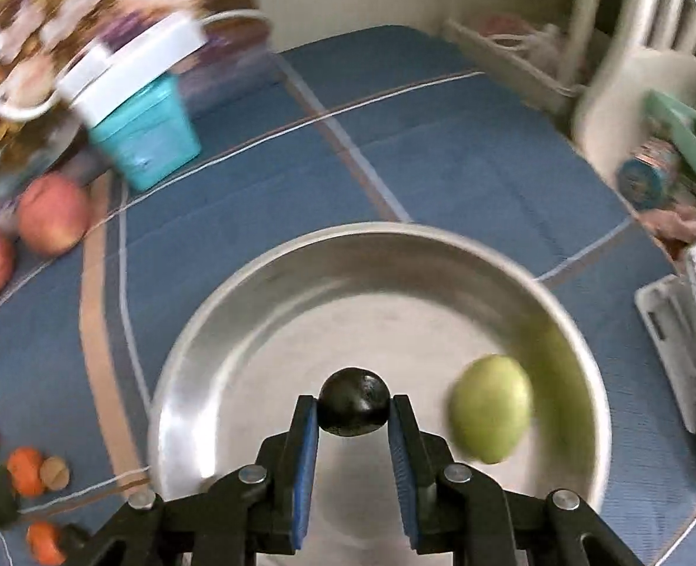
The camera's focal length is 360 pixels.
distance camera to the steel bowl at 256,321 = 21 cm
d(the green fruit at 492,407, the dark round fruit at 353,400) = 8 cm
deeper of the dark round fruit at 353,400 and the green fruit at 492,407 = The green fruit
the white lid at 137,66 compared to the surface at 269,545, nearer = The surface at 269,545
